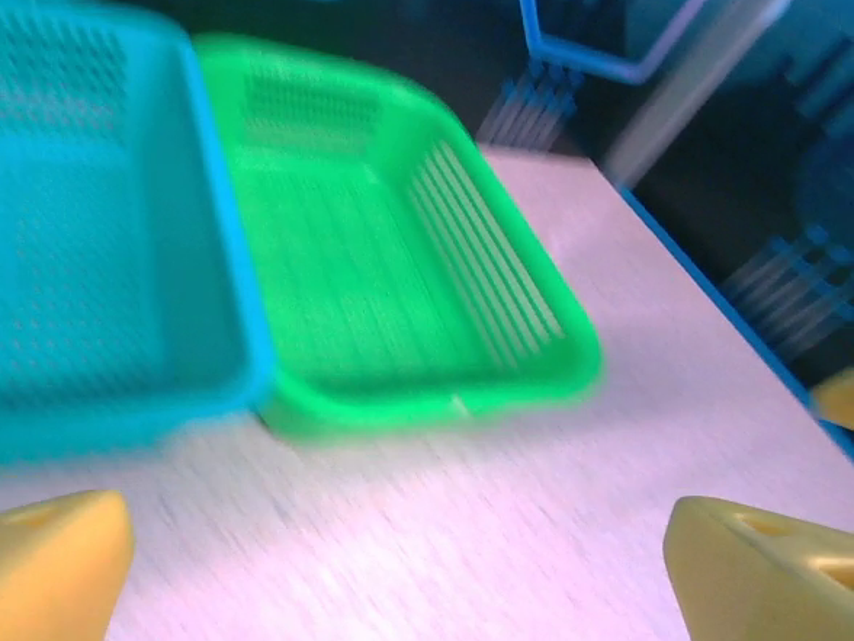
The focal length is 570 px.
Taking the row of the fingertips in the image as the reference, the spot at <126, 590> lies below it.
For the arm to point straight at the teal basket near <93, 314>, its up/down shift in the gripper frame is 0.095 metres down.
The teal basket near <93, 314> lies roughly 0.340 metres from the fingertips.
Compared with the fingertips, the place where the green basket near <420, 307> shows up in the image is higher.
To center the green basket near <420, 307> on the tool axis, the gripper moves 0.019 metres to the right and 0.150 metres down.
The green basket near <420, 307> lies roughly 0.412 metres from the fingertips.
